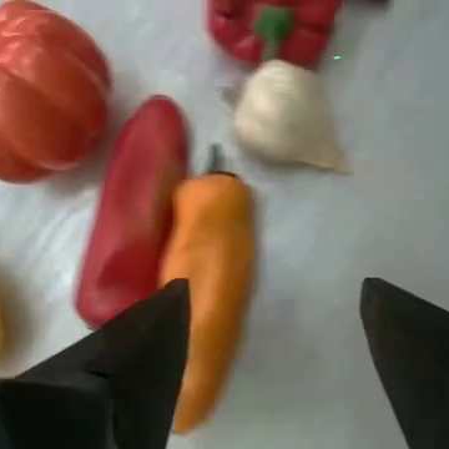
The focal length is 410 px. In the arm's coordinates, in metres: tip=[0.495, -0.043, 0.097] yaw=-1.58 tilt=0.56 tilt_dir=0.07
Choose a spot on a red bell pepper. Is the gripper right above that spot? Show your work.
Red bell pepper: at (271, 29)
Spot straight below the gripper: (268, 305)
Offset right in the image ~ 0.002 m
Offset up in the image ~ 0.124 m
Image right, in the arm's axes = (cos(yaw), sin(yaw)) = (cos(-1.58), sin(-1.58)) = (-0.009, -1.000)
Image up, in the arm's axes = (-sin(yaw), cos(yaw)) = (1.000, -0.009)
Move = offset right * image right + offset up * image up = 0.002 * (-0.009, -1.000) + 0.124 * (1.000, -0.009) = (0.124, -0.003) m
Goal = tip + move = (0.495, -0.043) + (0.124, -0.003) = (0.619, -0.046) m
Length of the move = sqrt(0.124**2 + (-0.003)**2) = 0.124 m
Lined up (within 0.02 m)? 0.124 >= 0.02, so no
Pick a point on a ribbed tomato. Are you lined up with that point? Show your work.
Ribbed tomato: at (23, 86)
Spot straight below the gripper: (268, 305)
Offset right in the image ~ -0.097 m
Offset up in the image ~ 0.084 m
Image right, in the arm's axes = (cos(yaw), sin(yaw)) = (cos(-1.58), sin(-1.58)) = (-0.009, -1.000)
Image up, in the arm's axes = (-sin(yaw), cos(yaw)) = (1.000, -0.009)
Move = offset right * image right + offset up * image up = -0.097 * (-0.009, -1.000) + 0.084 * (1.000, -0.009) = (0.085, 0.096) m
Goal = tip + move = (0.495, -0.043) + (0.085, 0.096) = (0.580, 0.053) m
Length of the move = sqrt(0.085**2 + 0.096**2) = 0.128 m
Lined up (within 0.02 m)? 0.128 >= 0.02, so no
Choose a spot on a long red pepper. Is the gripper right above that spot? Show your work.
Long red pepper: at (132, 205)
Spot straight below the gripper: (268, 305)
Offset right in the image ~ -0.061 m
Offset up in the image ~ 0.043 m
Image right, in the arm's axes = (cos(yaw), sin(yaw)) = (cos(-1.58), sin(-1.58)) = (-0.009, -1.000)
Image up, in the arm's axes = (-sin(yaw), cos(yaw)) = (1.000, -0.009)
Move = offset right * image right + offset up * image up = -0.061 * (-0.009, -1.000) + 0.043 * (1.000, -0.009) = (0.044, 0.061) m
Goal = tip + move = (0.495, -0.043) + (0.044, 0.061) = (0.539, 0.018) m
Length of the move = sqrt(0.044**2 + 0.061**2) = 0.075 m
Lined up (within 0.02 m)? 0.075 >= 0.02, so no
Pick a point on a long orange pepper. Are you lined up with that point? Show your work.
Long orange pepper: at (208, 281)
Spot straight below the gripper: (268, 305)
Offset right in the image ~ -0.026 m
Offset up in the image ~ 0.010 m
Image right, in the arm's axes = (cos(yaw), sin(yaw)) = (cos(-1.58), sin(-1.58)) = (-0.009, -1.000)
Image up, in the arm's axes = (-sin(yaw), cos(yaw)) = (1.000, -0.009)
Move = offset right * image right + offset up * image up = -0.026 * (-0.009, -1.000) + 0.010 * (1.000, -0.009) = (0.010, 0.026) m
Goal = tip + move = (0.495, -0.043) + (0.010, 0.026) = (0.505, -0.017) m
Length of the move = sqrt(0.010**2 + 0.026**2) = 0.028 m
Lined up (within 0.02 m)? 0.028 >= 0.02, so no
